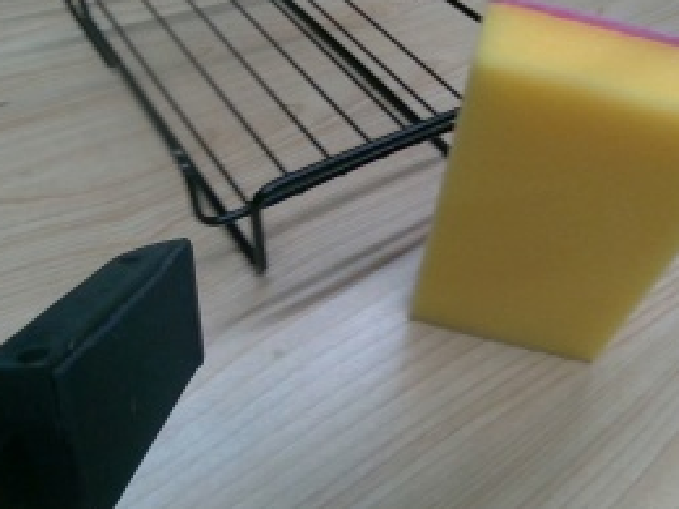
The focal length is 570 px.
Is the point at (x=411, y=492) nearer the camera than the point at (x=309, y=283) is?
yep
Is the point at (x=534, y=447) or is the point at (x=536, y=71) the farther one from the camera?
the point at (x=534, y=447)
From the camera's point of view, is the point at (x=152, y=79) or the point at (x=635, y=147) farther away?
the point at (x=152, y=79)
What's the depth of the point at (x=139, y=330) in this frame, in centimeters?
7.8 cm
